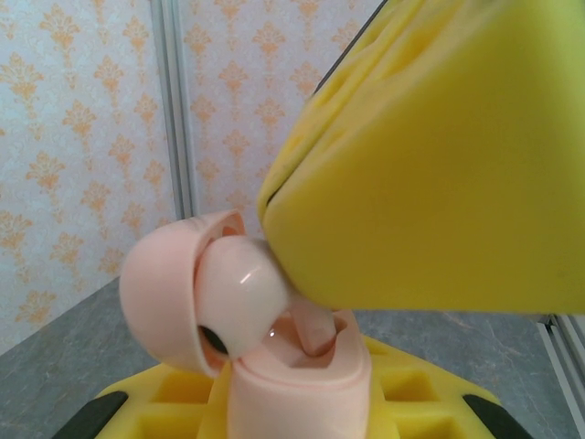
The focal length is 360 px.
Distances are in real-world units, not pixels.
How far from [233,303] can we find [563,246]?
1.51 inches

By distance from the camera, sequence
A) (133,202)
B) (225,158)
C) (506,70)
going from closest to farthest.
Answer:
(506,70) → (133,202) → (225,158)

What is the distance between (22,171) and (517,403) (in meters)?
0.694

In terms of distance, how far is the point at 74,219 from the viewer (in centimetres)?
56.1

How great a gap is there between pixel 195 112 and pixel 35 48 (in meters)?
0.291

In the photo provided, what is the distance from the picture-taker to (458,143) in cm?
3.1

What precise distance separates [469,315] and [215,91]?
59.9 cm

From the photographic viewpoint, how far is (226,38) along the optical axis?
64.0 centimetres

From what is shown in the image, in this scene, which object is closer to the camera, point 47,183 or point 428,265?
point 428,265

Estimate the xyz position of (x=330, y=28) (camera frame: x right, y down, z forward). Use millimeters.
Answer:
(68, -308, 575)

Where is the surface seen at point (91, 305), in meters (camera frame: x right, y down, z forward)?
(-0.322, 0.139, 0.586)

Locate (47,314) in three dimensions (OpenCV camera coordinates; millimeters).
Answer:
(-365, 142, 539)

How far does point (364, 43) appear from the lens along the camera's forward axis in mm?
69

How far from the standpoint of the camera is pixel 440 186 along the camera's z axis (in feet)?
0.111

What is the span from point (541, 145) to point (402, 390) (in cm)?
5.5

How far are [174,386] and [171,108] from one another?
0.712m

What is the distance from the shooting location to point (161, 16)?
25.05 inches

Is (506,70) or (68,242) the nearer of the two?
(506,70)

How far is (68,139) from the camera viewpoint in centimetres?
53.0

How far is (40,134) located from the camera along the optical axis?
1.612ft

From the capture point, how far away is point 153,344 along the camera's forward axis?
0.054m

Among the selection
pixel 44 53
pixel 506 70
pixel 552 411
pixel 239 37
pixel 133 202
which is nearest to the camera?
pixel 506 70
